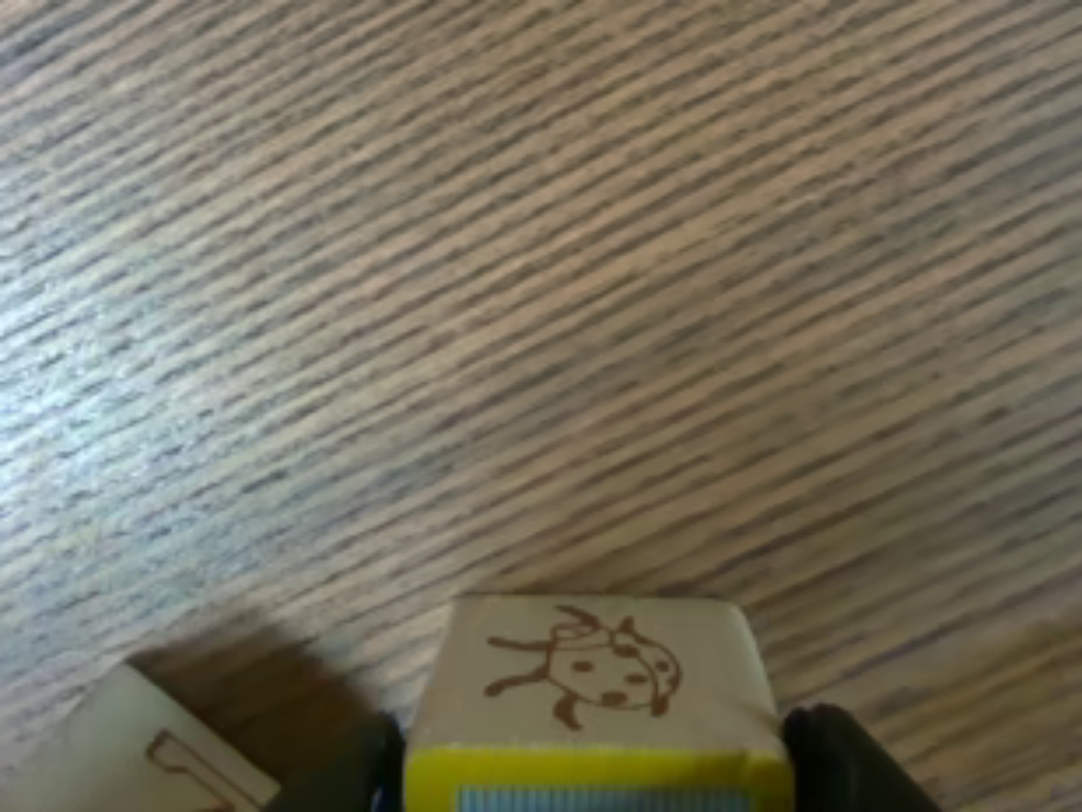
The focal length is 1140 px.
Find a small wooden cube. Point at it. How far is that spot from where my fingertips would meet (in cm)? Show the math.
Where the fingertips would meet: at (596, 769), depth ≈ 9.5 cm
Small wooden cube: at (597, 761), depth ≈ 8.4 cm
Ahead = object depth - fingertip depth = 8.4 - 9.5 = -1.1 cm
Right of the fingertips ≈ 0.0 cm
Down from the fingertips ≈ -0.4 cm
Distance = √(ahead² + right² + down²) = √((-1.1)² + 0.0² + (-0.4)²) = 1.2 cm
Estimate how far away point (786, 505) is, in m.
0.113
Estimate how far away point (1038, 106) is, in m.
0.106
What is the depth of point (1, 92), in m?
0.106
